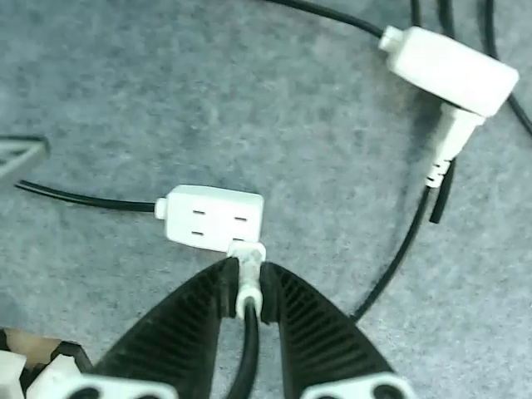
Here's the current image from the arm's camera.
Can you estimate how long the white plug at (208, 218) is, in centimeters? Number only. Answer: 5.7
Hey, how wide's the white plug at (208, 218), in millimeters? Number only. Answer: 33
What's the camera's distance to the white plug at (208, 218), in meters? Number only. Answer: 0.192
